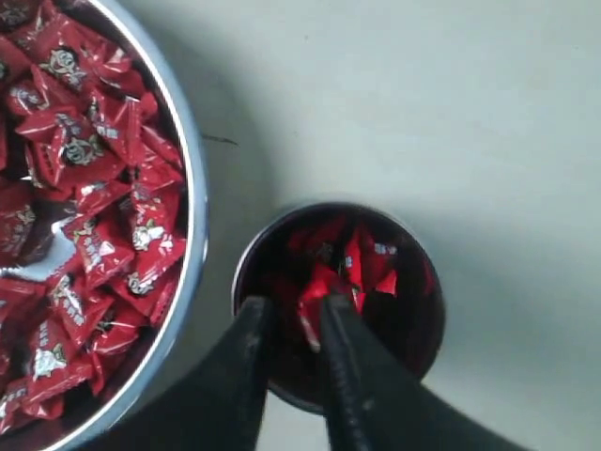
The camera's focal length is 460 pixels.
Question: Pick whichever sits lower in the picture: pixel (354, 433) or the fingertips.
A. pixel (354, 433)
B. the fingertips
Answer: A

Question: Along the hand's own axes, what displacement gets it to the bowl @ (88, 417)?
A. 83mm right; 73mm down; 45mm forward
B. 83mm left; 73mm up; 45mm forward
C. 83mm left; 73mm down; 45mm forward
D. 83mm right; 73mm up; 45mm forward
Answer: C

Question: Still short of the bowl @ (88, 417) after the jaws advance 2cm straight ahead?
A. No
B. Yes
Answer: B

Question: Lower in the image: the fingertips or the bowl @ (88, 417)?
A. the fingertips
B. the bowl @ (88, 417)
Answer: B

